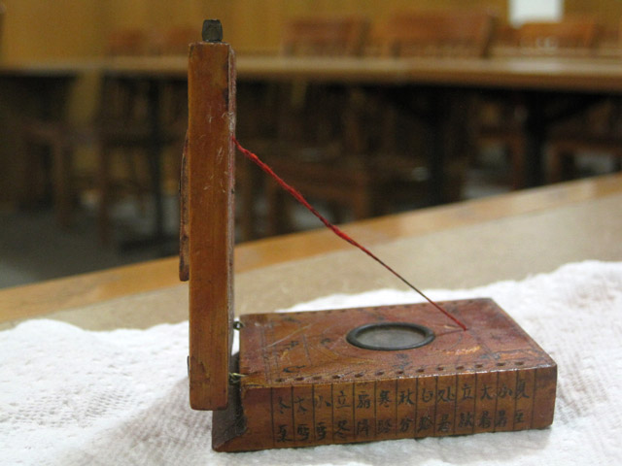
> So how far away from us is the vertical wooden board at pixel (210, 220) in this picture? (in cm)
32.0 centimeters
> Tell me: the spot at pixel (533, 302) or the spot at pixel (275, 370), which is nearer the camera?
the spot at pixel (275, 370)
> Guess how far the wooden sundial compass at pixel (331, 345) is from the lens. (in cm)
34.1 centimeters
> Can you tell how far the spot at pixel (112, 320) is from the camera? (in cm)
39.3 centimeters
